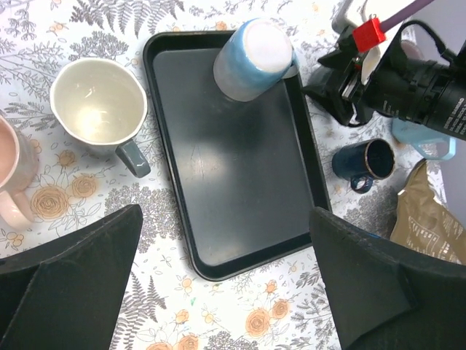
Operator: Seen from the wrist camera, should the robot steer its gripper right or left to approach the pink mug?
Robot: Left.
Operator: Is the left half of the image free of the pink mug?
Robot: No.
